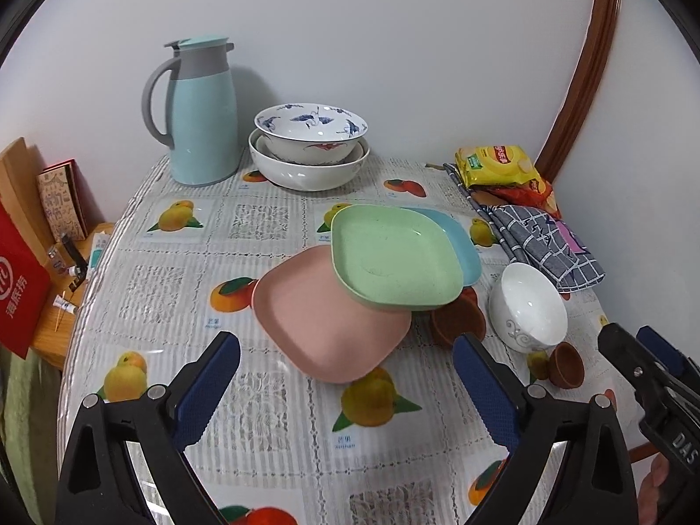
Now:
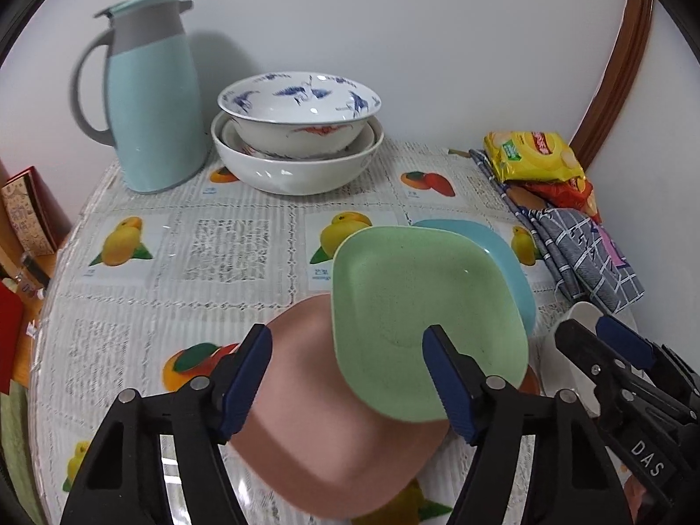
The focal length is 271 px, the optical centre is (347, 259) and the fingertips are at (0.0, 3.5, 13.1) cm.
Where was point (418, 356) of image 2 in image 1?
[387, 281]
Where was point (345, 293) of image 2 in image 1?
[339, 240]
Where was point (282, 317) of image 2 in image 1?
[299, 255]
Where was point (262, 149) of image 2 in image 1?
[284, 158]
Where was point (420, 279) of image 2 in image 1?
[389, 238]
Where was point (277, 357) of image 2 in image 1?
[294, 280]
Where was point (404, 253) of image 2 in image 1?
[378, 222]
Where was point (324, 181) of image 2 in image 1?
[327, 181]
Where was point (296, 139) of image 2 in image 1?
[309, 152]
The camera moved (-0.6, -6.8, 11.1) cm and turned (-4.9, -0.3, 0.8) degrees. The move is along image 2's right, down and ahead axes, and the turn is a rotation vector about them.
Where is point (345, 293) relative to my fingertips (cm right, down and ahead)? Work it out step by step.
Match in image 1: (339, 240)
Lens distortion: small
Without the rotation = (339, 240) rotated by (4.9, 0.3, -0.8) degrees = (340, 217)
Disparity in y = 217 - 293 = -76 px
Pixels from centre = 217 - 259 = -42 px
Depth = (focal length · move down - pixels from centre · move ahead) / disparity = (271 · (-6.8) - (-42) · 11.1) / (-76) = (-1842.8 - (-466.2)) / (-76) = -1376.6 / (-76) = 18.1 cm
Right of the camera = (x - centre x) · depth / focal length = (345 - 347) · 18.1 / 271 = -0.1 cm
Down from the camera = (y - centre y) · depth / focal length = (293 - 259) · 18.1 / 271 = 2.3 cm
Offset = (right, down, depth) - fingertips = (-0.1, 2.3, 18.1) - (0.0, 3.5, 13.1) = (-0.1, -1.2, 5.0) cm
Between the fingers? no
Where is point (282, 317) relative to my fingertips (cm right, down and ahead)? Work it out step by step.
Match in image 1: (299, 255)
Lens distortion: small
Without the rotation = (299, 255) rotated by (4.9, 0.3, -0.8) degrees = (300, 232)
Disparity in y = 232 - 317 = -85 px
Pixels from centre = 232 - 259 = -27 px
Depth = (focal length · move down - pixels from centre · move ahead) / disparity = (271 · (-6.8) - (-27) · 11.1) / (-85) = (-1842.8 - (-299.7)) / (-85) = -1543.1 / (-85) = 18.2 cm
Right of the camera ≈ -4.5 cm
Down from the camera ≈ 4.0 cm
Offset = (right, down, depth) - fingertips = (-4.5, 4.0, 18.2) - (0.0, 3.5, 13.1) = (-4.5, 0.5, 5.1) cm
Between the fingers? no
